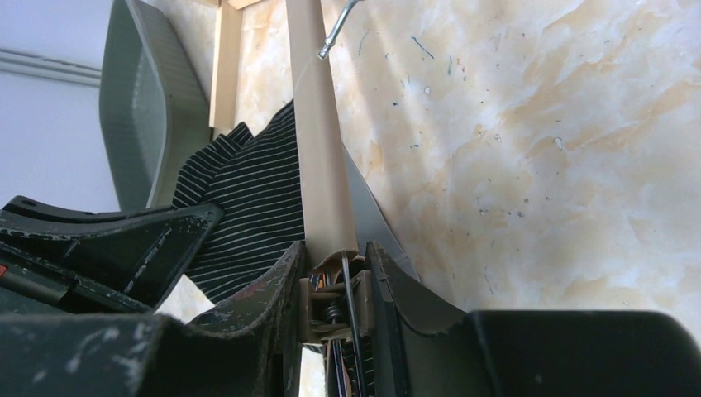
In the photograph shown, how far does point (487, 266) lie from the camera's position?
198 mm

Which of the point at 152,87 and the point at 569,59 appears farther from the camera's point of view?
the point at 152,87

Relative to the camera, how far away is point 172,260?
0.778 ft

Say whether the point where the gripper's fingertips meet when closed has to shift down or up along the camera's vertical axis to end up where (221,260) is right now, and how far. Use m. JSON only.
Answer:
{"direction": "down", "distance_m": 0.021}

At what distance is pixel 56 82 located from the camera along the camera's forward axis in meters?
0.746

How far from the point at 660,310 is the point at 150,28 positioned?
22.71 inches

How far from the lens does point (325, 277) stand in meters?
0.135

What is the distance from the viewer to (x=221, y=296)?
0.244 meters

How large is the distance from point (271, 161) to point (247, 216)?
4.2 cm

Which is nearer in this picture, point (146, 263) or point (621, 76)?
point (621, 76)

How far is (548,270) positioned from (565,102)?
0.270 feet

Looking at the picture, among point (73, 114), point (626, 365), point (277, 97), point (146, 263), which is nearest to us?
point (626, 365)

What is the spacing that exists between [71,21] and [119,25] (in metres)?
0.158

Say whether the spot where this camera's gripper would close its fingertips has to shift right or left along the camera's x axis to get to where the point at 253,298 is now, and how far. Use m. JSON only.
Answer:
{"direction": "left", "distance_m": 0.020}

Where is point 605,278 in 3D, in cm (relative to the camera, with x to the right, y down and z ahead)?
(11.5, 3.5, 15.9)

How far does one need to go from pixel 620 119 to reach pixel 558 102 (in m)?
0.027

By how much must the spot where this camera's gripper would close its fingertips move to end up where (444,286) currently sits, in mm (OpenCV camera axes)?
(61, 32, 70)

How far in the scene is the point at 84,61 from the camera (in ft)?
2.457

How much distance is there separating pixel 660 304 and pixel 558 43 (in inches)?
4.90

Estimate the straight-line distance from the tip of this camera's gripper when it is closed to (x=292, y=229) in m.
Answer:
0.098

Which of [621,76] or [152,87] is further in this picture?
[152,87]

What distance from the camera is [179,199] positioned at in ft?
0.824

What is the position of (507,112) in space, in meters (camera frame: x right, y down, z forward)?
(0.083, -0.047, 0.189)

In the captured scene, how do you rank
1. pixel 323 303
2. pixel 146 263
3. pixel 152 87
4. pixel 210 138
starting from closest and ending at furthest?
1. pixel 323 303
2. pixel 146 263
3. pixel 210 138
4. pixel 152 87

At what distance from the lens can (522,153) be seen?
0.184 meters

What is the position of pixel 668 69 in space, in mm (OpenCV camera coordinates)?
(128, -53, 143)

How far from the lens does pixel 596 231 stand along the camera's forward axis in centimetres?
16.1
